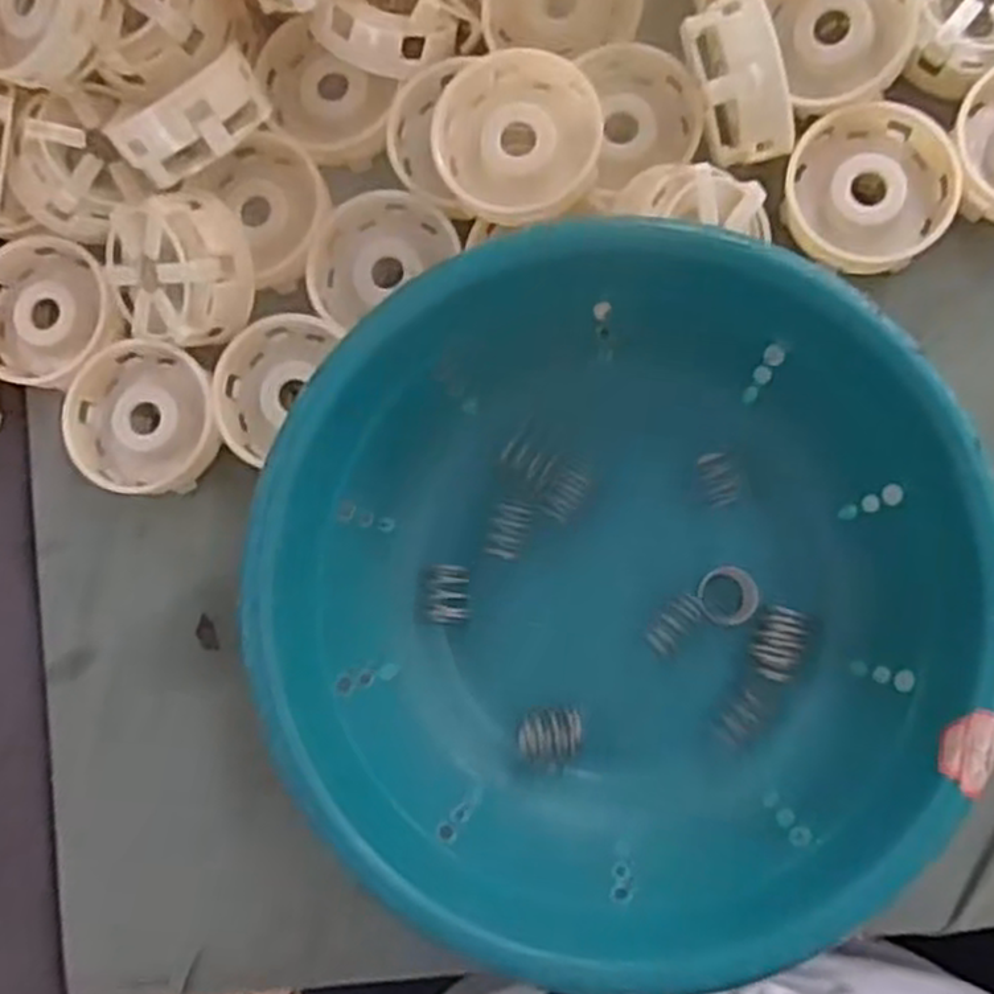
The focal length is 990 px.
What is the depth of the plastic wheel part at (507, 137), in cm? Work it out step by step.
Opposite edges: (517, 47), (517, 226)
Physical size ≈ 7.4 cm
Apparent size = 226 - 47 = 179 px
Depth = focal length * physical size / apparent size = 990 * 7.4 / 179 = 40.9 cm
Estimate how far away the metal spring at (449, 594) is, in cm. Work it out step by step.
Opposite edges: (446, 564), (446, 625)
Physical size ≈ 2.7 cm
Apparent size = 625 - 564 = 61 px
Depth = focal length * physical size / apparent size = 990 * 2.7 / 61 = 43.8 cm
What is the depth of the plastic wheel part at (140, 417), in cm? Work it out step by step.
Opposite edges: (61, 428), (218, 428)
Physical size ≈ 7.0 cm
Apparent size = 218 - 61 = 157 px
Depth = focal length * physical size / apparent size = 990 * 7.0 / 157 = 44.1 cm
